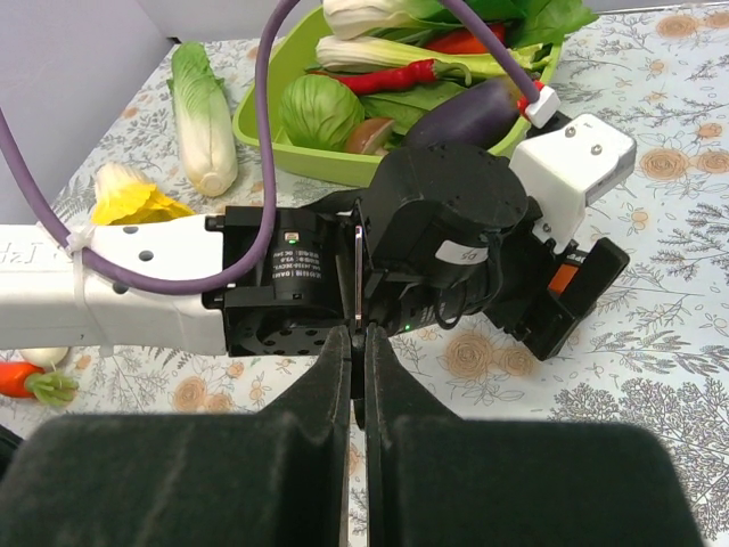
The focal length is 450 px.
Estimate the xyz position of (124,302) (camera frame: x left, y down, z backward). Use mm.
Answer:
(114, 11, -210)

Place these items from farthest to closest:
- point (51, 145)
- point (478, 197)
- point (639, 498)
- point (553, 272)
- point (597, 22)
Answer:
point (51, 145) → point (597, 22) → point (553, 272) → point (478, 197) → point (639, 498)

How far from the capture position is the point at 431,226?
0.678 feet

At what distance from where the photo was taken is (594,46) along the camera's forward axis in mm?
526

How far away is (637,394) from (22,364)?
2.097 feet

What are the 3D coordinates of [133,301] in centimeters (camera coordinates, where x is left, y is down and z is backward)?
(10.9, 1.1, -21.0)

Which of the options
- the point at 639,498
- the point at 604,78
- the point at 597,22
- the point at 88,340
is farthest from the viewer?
the point at 597,22

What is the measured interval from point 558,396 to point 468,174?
0.228m

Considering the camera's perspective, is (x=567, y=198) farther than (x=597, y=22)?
No

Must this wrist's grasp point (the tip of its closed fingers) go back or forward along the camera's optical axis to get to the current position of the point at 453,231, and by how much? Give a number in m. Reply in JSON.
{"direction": "forward", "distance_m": 0.057}

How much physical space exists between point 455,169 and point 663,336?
0.259m

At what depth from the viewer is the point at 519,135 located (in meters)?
0.397

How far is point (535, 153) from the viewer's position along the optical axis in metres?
0.258

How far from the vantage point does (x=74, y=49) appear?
77.3 cm

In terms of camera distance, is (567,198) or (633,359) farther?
(633,359)

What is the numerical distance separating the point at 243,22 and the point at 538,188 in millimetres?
739

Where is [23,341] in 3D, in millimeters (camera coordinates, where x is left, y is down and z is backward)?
(171, 31, -222)

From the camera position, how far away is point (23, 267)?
0.672ft

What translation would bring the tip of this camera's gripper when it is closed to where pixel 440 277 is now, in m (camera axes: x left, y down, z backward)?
(-0.040, -0.020, -0.083)

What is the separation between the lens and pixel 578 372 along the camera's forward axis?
35.9cm

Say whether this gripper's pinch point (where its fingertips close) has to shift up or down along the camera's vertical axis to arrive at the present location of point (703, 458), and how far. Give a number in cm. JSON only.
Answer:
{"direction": "down", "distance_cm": 10.6}

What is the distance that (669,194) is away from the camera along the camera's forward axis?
406 mm

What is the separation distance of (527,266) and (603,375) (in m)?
0.129

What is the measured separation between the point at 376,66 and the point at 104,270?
437 millimetres

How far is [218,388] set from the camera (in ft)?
1.506

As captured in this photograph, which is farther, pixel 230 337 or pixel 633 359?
pixel 633 359

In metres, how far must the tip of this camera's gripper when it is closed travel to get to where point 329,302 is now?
0.084
